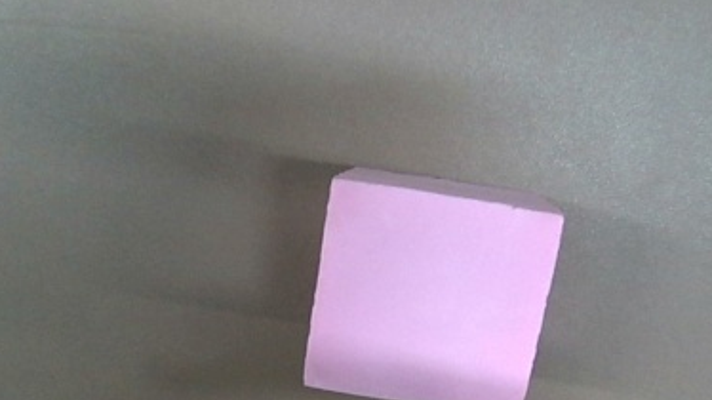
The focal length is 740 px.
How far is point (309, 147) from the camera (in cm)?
25.0
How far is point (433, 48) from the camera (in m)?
0.241
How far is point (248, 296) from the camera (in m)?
0.263
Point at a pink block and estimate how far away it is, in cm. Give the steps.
Position in the image: (435, 275)
Opposite edges: (319, 274), (543, 309)
Apparent size = sqrt((543 - 319)^2 + (309 - 274)^2) = 227 px
True size: about 6.2 cm
Distance from the camera = focal length * true size / apparent size = 740 * 6.2 / 227 = 20.2 cm
